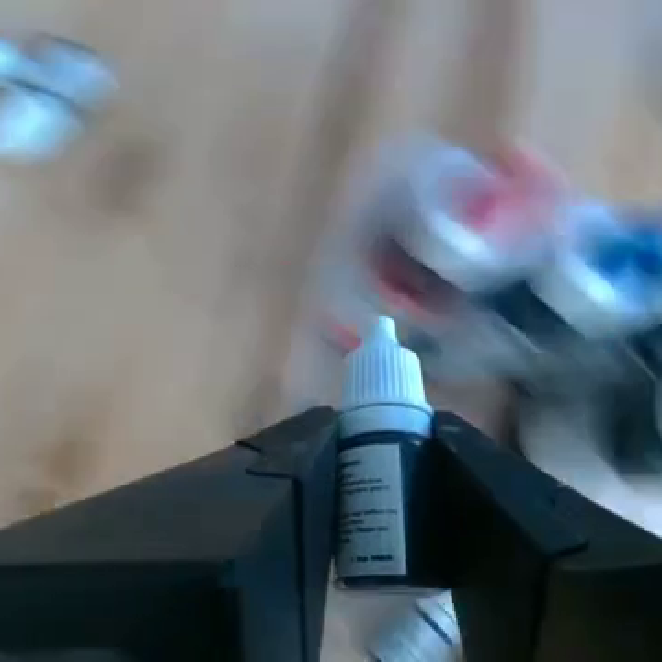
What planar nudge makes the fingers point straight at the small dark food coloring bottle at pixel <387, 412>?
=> Left by 0.2 centimetres and up by 1.1 centimetres
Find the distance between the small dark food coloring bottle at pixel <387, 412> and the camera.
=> Roughly 9.4 centimetres
